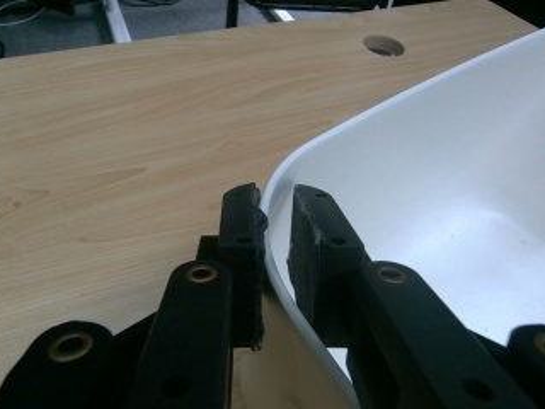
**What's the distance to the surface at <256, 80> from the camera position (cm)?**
approx. 38 cm

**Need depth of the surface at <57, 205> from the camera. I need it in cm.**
approx. 25 cm

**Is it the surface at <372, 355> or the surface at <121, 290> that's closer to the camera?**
the surface at <372, 355>

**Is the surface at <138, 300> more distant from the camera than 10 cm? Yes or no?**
yes

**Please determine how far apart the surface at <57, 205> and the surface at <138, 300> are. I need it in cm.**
approx. 10 cm

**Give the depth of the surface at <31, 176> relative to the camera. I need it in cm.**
approx. 26 cm

